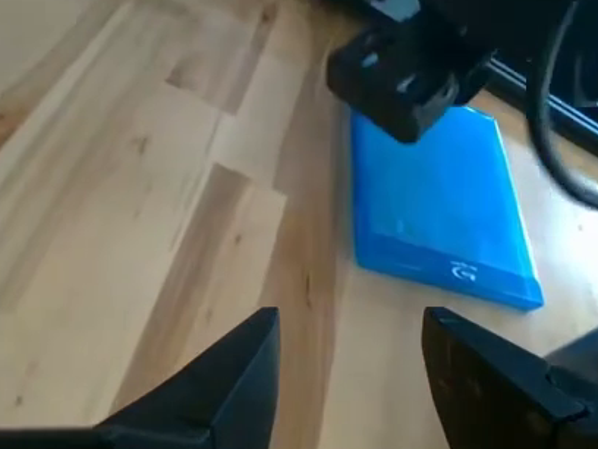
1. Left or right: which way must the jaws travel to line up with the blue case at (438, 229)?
The lateral correction needed for the blue case at (438, 229) is to the right.
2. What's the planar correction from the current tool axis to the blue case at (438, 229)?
Aligning the claw with the blue case at (438, 229) in the tool frame takes 2.7 inches to the right and 1.5 inches down.
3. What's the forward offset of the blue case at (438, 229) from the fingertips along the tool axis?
To be level with the blue case at (438, 229), the gripper must still advance 7.1 inches.
